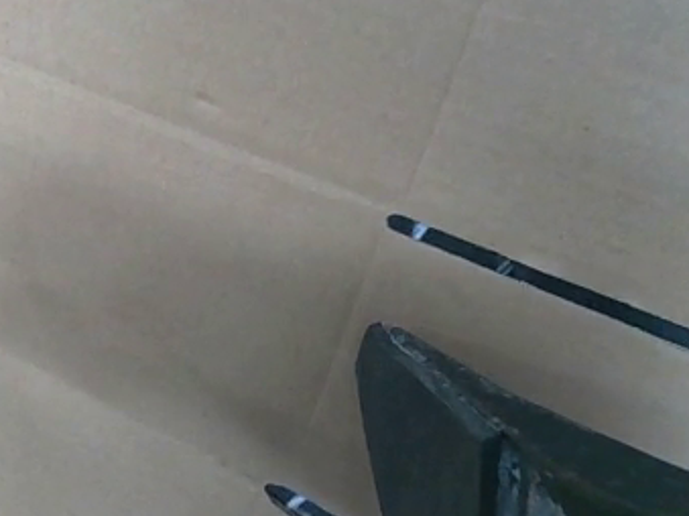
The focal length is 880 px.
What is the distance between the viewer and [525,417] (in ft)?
0.353

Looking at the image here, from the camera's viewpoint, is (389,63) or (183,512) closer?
(389,63)

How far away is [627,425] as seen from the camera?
152 mm

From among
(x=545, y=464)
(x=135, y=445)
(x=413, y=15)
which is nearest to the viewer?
(x=545, y=464)

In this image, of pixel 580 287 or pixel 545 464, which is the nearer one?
pixel 545 464

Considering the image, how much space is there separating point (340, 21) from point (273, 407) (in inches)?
2.79

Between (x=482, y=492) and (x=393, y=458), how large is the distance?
35 mm

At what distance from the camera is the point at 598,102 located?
14.1 centimetres

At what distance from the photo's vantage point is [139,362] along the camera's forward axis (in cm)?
17.1

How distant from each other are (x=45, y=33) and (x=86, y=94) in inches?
0.56

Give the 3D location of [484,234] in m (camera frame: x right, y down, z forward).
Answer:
(0.021, -0.004, 0.150)

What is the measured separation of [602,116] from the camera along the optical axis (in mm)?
141

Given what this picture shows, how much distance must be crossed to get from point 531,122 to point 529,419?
55 mm

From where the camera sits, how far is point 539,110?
0.143m

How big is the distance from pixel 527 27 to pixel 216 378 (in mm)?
82

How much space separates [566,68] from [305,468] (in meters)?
0.084

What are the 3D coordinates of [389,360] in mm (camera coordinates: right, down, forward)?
(6, 15, 137)

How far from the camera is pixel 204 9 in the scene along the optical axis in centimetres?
15.1

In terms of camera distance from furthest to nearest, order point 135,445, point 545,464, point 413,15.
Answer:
point 135,445 → point 413,15 → point 545,464

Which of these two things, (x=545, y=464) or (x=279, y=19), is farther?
(x=279, y=19)

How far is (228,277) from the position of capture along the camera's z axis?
0.162m

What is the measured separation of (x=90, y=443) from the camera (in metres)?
0.179

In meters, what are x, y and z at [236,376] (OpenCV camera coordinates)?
(-0.021, 0.022, 0.167)
